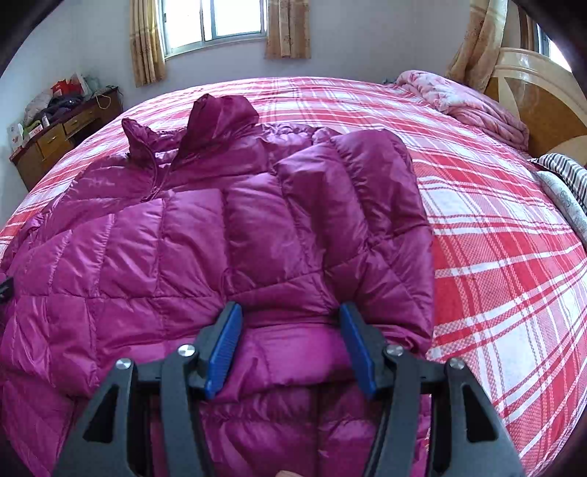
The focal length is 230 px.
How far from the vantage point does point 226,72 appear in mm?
1431

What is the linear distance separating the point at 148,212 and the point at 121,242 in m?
0.032

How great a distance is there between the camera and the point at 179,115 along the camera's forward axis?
440 millimetres

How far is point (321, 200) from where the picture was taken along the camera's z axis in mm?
132

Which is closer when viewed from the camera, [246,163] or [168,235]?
[168,235]

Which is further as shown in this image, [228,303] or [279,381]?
[228,303]

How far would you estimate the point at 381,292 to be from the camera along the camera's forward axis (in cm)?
10.6

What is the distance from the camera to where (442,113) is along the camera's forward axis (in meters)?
0.524

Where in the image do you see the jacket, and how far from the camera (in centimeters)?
(190, 235), 13.2 centimeters

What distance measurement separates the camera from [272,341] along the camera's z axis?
0.104 metres

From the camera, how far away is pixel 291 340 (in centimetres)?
10.3

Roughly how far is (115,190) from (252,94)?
21.66 inches

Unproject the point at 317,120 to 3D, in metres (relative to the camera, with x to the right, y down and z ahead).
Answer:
(0.053, -0.220, 0.331)

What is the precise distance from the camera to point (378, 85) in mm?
804

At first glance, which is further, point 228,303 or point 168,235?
point 168,235

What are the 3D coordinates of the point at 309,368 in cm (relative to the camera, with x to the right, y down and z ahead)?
(1.1, 5.4, 9.3)

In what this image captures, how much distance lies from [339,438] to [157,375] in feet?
0.265

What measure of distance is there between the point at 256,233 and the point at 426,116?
63.3 cm
